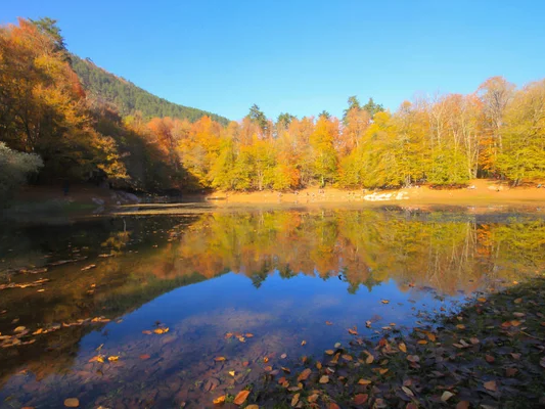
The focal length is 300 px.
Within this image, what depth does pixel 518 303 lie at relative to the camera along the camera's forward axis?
5.25 metres

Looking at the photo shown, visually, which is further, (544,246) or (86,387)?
(544,246)

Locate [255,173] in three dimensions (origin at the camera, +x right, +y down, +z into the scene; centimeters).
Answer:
(-351, -624, 5984)

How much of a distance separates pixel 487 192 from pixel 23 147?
57.4m

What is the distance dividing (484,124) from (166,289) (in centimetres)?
5362

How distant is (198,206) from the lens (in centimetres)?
4128

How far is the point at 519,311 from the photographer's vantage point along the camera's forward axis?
4.85 metres

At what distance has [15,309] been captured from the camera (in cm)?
587

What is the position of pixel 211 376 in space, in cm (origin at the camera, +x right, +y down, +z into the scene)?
(-76, 213, 368)

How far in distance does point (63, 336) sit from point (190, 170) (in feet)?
194

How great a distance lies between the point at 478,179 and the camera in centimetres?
4394

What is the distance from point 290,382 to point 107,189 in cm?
4923

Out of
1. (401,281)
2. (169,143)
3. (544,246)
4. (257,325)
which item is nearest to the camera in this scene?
(257,325)

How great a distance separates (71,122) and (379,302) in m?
39.7

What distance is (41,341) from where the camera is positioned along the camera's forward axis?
4612 mm

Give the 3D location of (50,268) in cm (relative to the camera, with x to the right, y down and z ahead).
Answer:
(-664, 191, 887)

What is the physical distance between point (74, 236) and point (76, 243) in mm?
2428

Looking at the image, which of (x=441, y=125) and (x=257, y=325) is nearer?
(x=257, y=325)

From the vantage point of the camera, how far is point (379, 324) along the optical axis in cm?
505

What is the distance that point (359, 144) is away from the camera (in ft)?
187

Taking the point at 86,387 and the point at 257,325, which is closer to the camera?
the point at 86,387

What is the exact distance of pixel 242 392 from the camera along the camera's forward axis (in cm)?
326

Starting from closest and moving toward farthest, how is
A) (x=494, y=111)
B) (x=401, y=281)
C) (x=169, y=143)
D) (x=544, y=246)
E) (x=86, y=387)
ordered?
(x=86, y=387) < (x=401, y=281) < (x=544, y=246) < (x=494, y=111) < (x=169, y=143)
